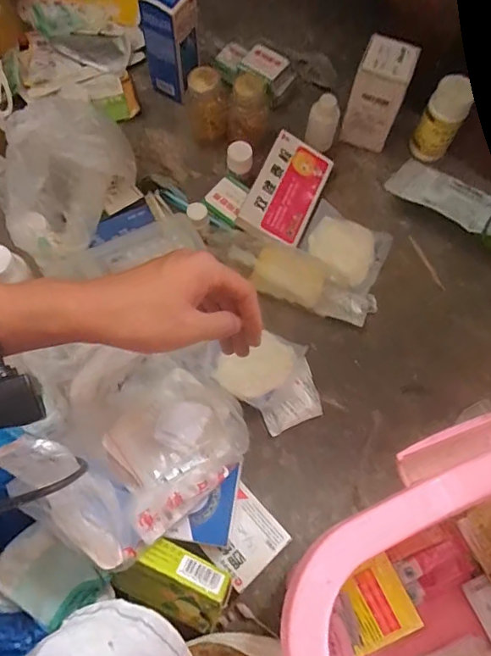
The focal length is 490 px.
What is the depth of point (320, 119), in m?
0.61
